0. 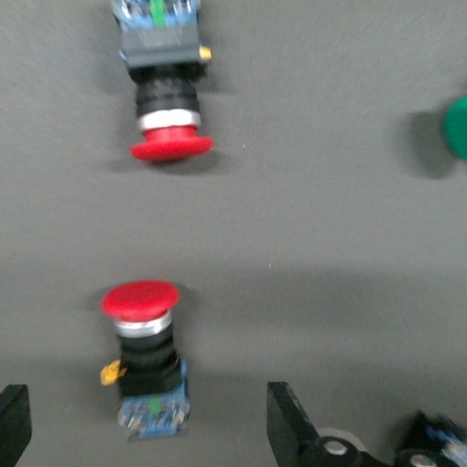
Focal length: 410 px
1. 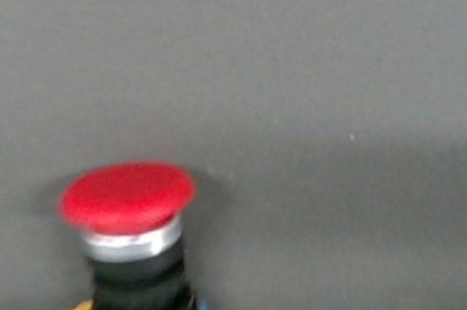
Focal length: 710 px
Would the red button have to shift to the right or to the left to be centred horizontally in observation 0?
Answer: right
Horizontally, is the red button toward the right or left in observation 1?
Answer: left
